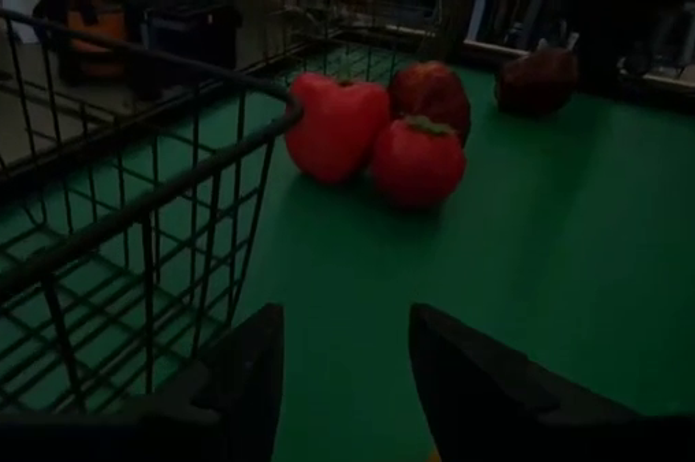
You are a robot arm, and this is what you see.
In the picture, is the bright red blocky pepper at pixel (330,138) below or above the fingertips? Above.
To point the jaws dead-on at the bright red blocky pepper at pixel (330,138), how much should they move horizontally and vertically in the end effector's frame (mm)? 3 millimetres to the right, 22 millimetres up.
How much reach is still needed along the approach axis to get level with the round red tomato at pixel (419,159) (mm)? 201 millimetres.
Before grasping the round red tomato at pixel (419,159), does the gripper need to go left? No.
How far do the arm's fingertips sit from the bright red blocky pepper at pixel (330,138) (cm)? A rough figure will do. 23 centimetres.
